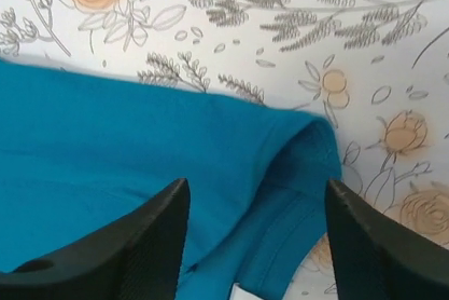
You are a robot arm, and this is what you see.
Query: Sharing only one half of the picture, right or left, which half would mostly leave out the cloth at [24, 145]?
Result: right
Query: If the cloth at [24, 145] must end up exactly halfway across the photo, which way does it travel, left or right?
Result: right
